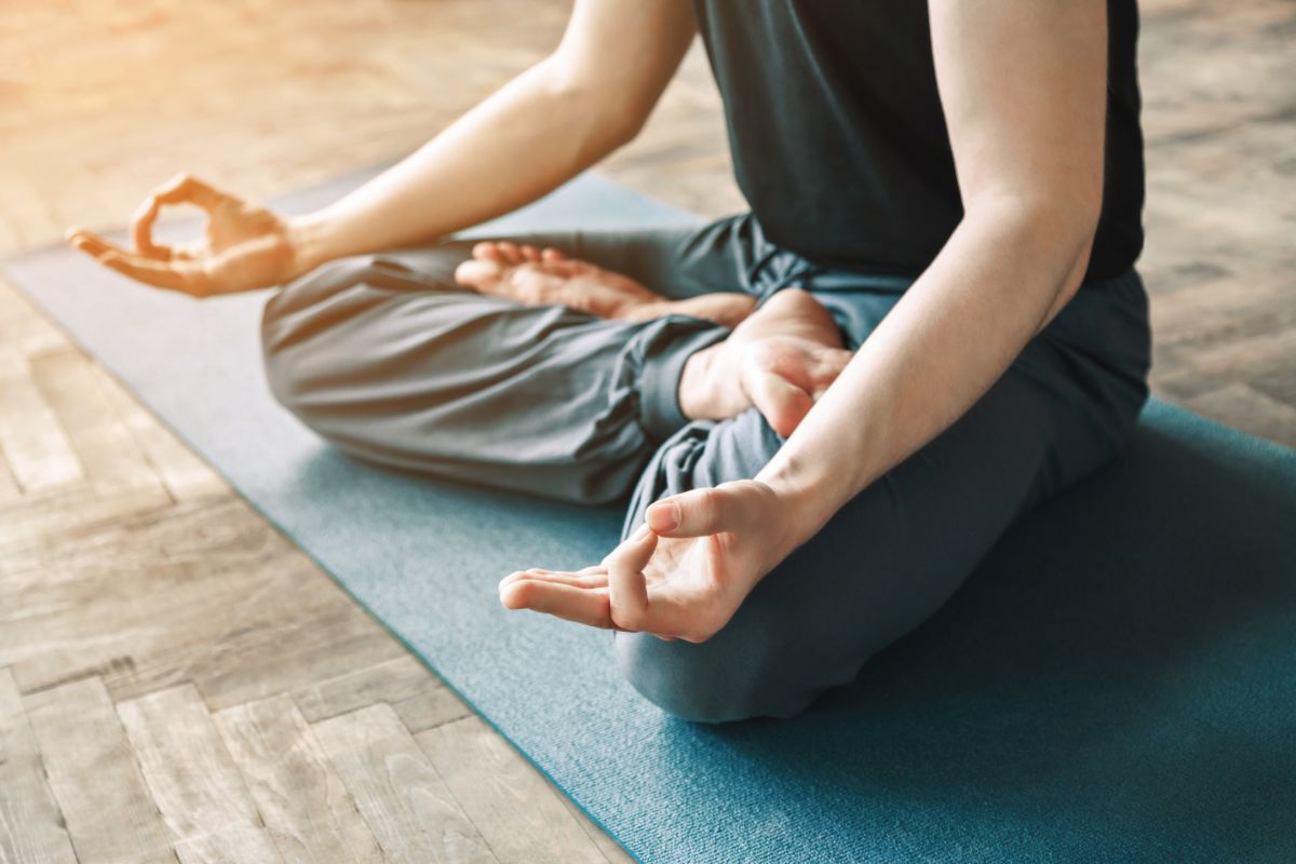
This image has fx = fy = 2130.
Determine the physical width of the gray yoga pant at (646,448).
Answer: Around 0.34 metres
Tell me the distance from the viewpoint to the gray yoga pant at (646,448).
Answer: Around 1.51 metres
